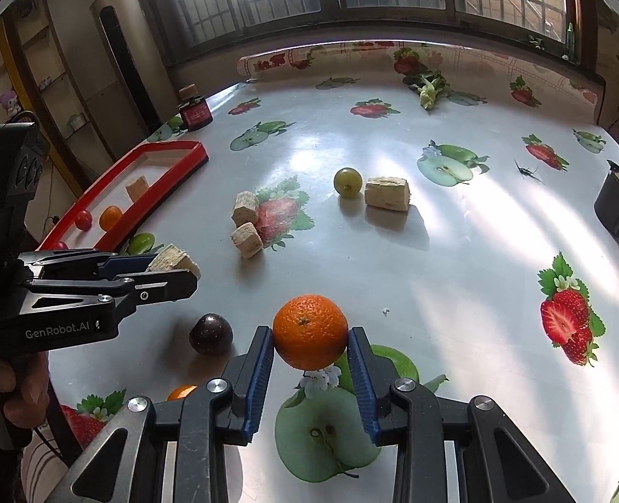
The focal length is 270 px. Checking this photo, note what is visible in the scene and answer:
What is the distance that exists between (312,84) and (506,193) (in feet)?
1.54

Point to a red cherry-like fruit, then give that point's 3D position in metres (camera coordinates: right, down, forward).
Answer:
(83, 219), at (-0.342, -0.054, 0.304)

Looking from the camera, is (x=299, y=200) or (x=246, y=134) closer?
(x=299, y=200)

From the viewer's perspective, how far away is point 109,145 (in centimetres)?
157.8

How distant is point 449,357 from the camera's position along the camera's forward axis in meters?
0.14

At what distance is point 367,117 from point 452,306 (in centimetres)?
29.8

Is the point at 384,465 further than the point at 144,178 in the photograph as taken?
No

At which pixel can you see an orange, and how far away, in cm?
(310, 331), 11.0 cm

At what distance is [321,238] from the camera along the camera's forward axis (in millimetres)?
214

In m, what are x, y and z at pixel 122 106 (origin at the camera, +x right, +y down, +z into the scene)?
(-1.464, -1.168, 1.534)

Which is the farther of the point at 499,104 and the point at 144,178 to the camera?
the point at 499,104

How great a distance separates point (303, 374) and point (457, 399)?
0.302ft

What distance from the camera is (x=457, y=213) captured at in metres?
0.21

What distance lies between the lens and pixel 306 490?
102 mm

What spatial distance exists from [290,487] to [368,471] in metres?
0.04

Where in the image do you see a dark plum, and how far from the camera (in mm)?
(211,333), 153 mm

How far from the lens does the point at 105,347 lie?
182mm

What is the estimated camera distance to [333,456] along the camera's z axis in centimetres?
11.4

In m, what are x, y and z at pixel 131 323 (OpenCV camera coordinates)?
(-0.156, 0.061, 0.195)

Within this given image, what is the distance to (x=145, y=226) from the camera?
28.2 cm
